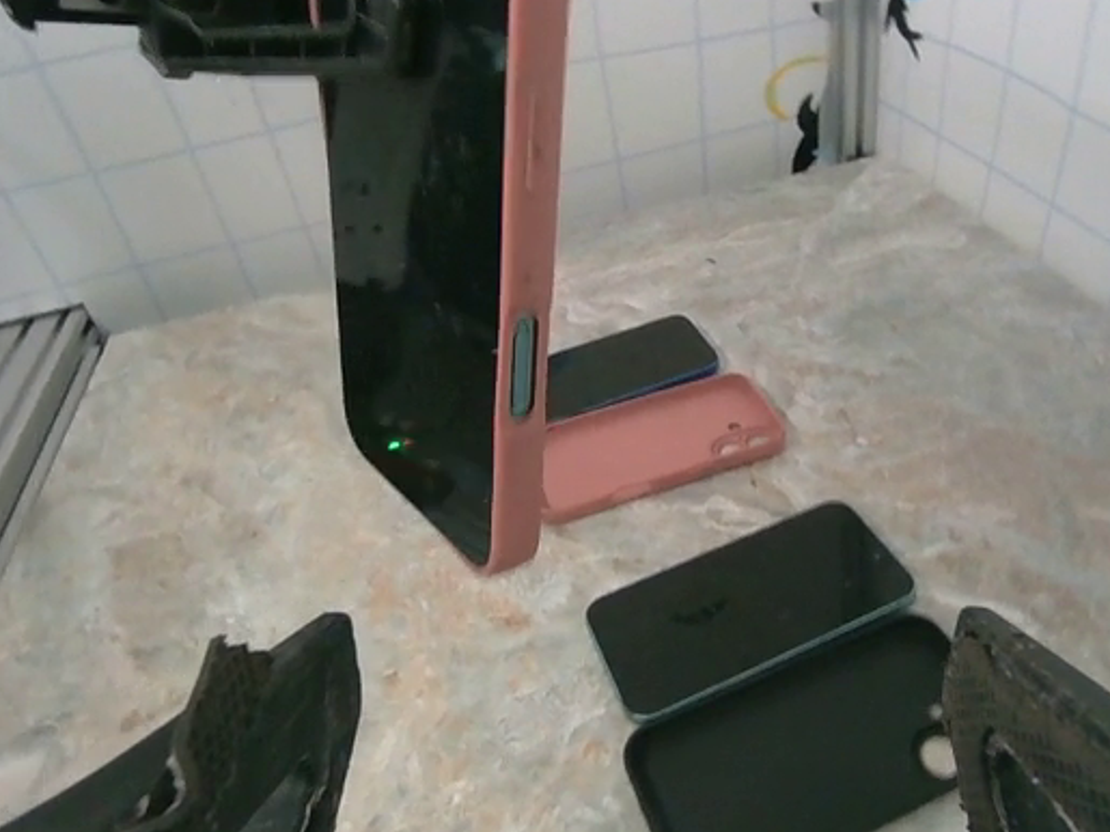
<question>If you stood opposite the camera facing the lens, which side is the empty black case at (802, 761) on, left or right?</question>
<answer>left</answer>
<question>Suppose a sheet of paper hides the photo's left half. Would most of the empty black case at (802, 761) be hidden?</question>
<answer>no</answer>
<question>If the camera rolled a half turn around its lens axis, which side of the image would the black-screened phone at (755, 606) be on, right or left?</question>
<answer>left</answer>
